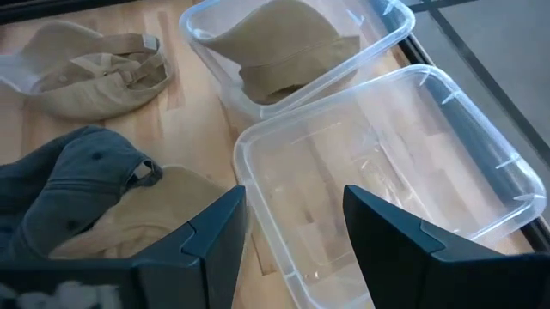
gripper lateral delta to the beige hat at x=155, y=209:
6.3 inches left.
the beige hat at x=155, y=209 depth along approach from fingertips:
8.3 inches.
